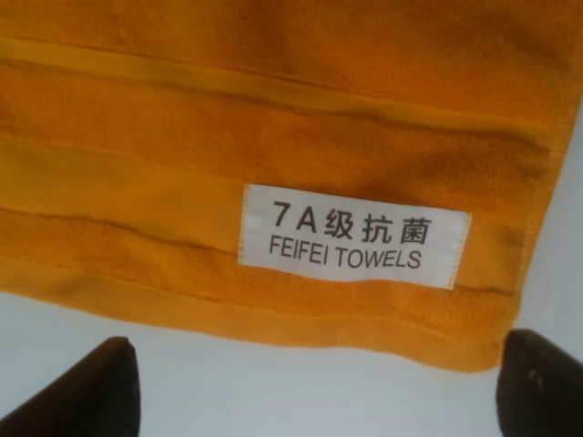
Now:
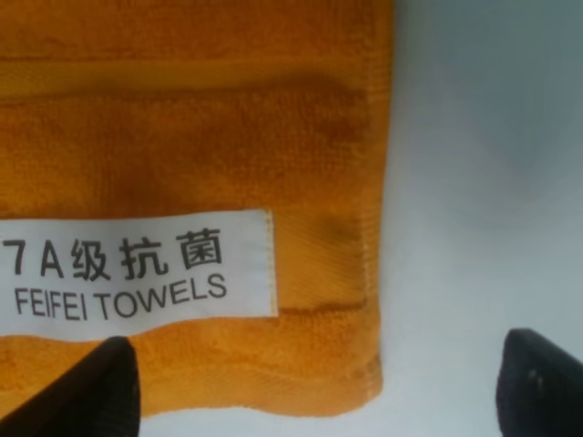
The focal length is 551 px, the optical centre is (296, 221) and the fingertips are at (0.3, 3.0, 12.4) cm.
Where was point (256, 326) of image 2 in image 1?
[433, 294]
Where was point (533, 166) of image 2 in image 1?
out of view
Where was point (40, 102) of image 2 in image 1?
[325, 116]
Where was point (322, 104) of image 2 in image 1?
[521, 152]
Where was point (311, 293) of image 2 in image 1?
[481, 278]
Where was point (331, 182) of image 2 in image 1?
[517, 203]
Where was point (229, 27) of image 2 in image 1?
[470, 92]
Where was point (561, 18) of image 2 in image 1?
out of view
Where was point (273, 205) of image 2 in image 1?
[474, 211]
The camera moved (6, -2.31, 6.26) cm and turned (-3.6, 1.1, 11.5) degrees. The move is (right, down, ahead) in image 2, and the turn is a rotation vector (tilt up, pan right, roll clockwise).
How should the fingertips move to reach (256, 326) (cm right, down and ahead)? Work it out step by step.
Match in image 1: (433, 294)
Lens distortion: small
Without the rotation = (433, 294) rotated by (3.6, -1.1, -11.5) degrees = (429, 232)
Parallax in x = 429 − 256 = 173 px
Pixels from centre = 429 − 296 = 133 px
Depth = (focal length × move right − pixels from centre × move ahead) ÷ parallax = (551 × 6 − 133 × 6.26) ÷ 173 = (3306 − 832.58) ÷ 173 = 2473.42 ÷ 173 = 14.3 cm
Right of the camera = (x − centre x) × depth ÷ focal length = (256 − 296) × 14.3 ÷ 551 = -1.0 cm
Down from the camera = (y − centre y) × depth ÷ focal length = (326 − 221) × 14.3 ÷ 551 = 2.7 cm
Offset = (right, down, depth) − fingertips = (-1.0, 2.7, 14.3) − (0.3, 3.0, 12.4) = (-1.3, -0.3, 1.9) cm
Between the fingers? no
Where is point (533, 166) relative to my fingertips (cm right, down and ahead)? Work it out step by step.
Match in image 1: out of view, so can't triangulate
Depth by eye ≈ 13.9 cm
Right of the camera = (x − centre x) × depth ÷ focal length = (533 − 296) × 13.9 ÷ 551 = 6.0 cm
Down from the camera = (y − centre y) × depth ÷ focal length = (166 − 221) × 13.9 ÷ 551 = -1.4 cm
Offset = (right, down, depth) − fingertips = (6.0, -1.4, 13.9) − (0.3, 3.0, 12.4) = (5.7, -4.4, 1.5) cm
Between the fingers? no
